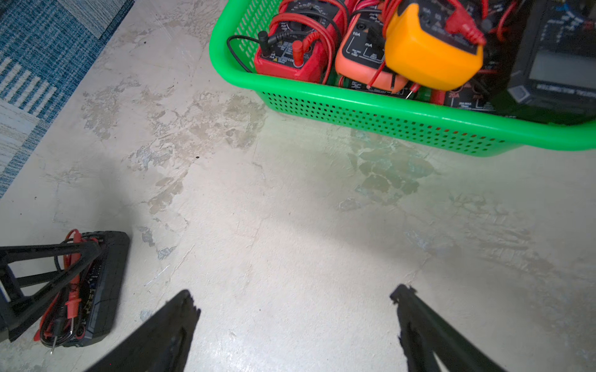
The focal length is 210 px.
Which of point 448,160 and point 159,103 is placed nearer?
point 448,160

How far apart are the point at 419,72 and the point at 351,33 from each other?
9.8 centimetres

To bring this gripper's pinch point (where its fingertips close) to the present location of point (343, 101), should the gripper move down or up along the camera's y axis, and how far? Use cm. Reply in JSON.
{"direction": "up", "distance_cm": 11.8}

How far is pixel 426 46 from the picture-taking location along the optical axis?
0.464 feet

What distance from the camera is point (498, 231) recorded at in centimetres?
21.4

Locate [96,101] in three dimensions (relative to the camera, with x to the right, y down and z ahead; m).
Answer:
(-0.381, -0.149, 0.403)

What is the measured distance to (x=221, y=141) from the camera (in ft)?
1.038

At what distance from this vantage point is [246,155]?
300 mm

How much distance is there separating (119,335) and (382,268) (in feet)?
1.060

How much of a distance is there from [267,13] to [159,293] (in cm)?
37.5

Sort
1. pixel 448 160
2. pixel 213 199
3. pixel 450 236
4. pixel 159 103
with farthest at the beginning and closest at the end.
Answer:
1. pixel 159 103
2. pixel 213 199
3. pixel 448 160
4. pixel 450 236

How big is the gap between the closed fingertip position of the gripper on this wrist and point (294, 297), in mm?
152

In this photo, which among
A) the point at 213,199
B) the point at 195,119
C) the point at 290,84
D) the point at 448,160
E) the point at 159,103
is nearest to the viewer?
the point at 290,84

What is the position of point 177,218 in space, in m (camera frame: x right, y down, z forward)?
(-0.162, 0.044, 0.290)

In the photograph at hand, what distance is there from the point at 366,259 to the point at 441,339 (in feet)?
0.556

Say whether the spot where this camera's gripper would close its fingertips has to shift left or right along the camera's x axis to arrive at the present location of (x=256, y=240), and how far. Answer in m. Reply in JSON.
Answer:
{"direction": "left", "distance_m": 0.048}

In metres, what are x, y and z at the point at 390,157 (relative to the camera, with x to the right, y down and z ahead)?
(0.119, -0.031, 0.259)

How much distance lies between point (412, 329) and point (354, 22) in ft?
0.832

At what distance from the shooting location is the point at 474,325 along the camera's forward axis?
195mm

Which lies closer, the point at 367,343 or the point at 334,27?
the point at 367,343

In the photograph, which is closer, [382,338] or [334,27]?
[382,338]

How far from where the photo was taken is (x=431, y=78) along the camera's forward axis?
0.512ft

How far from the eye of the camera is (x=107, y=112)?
38.7 cm

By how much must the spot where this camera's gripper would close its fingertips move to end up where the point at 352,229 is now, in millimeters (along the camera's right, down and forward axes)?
(67, -2, 147)

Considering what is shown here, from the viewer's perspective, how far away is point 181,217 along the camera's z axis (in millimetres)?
289

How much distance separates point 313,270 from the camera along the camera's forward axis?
0.776 feet

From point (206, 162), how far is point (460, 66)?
299 millimetres
